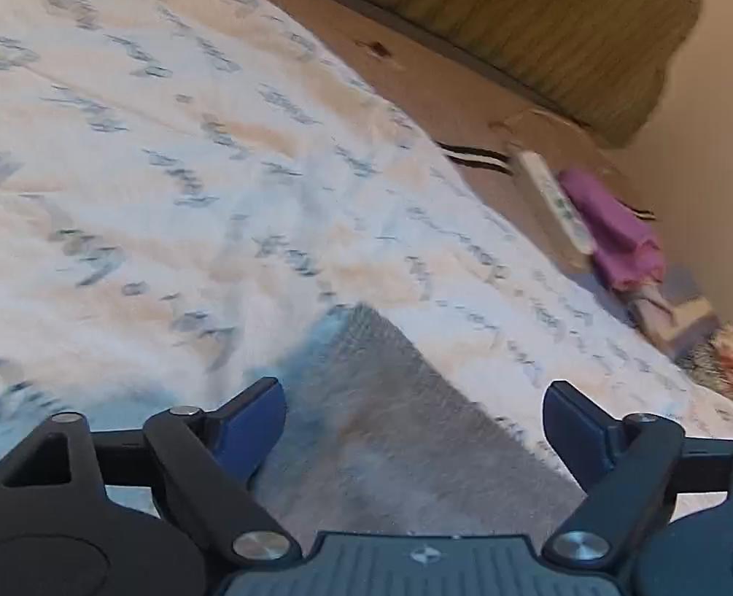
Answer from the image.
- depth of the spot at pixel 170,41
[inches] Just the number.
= 11.5
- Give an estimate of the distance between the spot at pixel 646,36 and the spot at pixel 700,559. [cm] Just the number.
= 150.7
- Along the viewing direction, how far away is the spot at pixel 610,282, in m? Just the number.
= 0.735
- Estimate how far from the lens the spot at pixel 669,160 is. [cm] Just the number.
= 173.8
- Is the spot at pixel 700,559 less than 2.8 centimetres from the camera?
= no
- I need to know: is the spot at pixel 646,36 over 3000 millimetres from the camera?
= no
